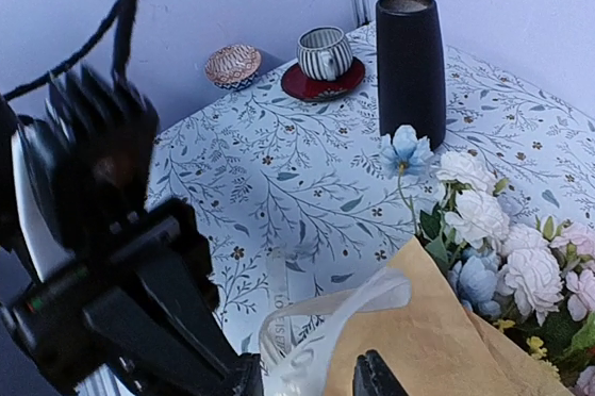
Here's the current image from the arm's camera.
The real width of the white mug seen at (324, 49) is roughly 9.7 cm.
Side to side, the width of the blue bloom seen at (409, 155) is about 5.3 cm.
